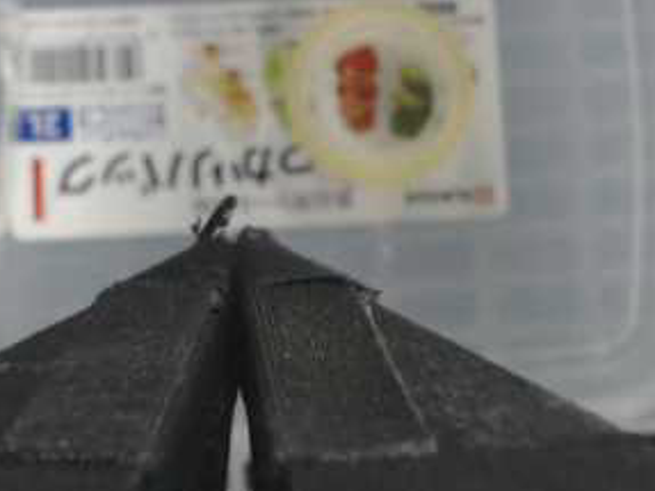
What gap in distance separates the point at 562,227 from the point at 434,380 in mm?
232

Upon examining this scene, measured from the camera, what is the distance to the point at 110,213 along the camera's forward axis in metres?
0.334

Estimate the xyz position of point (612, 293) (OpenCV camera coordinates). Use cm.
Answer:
(6.5, 1.1, 33.7)

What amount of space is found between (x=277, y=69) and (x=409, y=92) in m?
0.031

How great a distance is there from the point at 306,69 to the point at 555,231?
69mm

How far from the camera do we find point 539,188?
1.108 ft

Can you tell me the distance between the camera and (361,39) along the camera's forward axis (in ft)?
1.113

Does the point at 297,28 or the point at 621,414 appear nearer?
the point at 621,414

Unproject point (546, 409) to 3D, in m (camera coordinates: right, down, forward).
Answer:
(0.016, 0.012, 0.108)

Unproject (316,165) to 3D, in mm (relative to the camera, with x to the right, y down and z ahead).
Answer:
(-3, -18, 336)

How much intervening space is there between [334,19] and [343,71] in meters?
0.013

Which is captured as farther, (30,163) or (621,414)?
(30,163)

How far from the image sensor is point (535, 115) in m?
0.339

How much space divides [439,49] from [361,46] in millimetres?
18

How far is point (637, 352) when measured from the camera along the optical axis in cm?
33.5

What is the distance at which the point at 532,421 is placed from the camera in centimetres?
10.5

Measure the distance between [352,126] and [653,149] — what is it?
70 mm

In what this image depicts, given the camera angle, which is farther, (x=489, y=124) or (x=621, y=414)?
(x=489, y=124)

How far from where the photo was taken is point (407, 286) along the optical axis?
0.138 m

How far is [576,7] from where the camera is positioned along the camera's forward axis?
1.122 ft

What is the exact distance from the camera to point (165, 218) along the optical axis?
1.096 feet
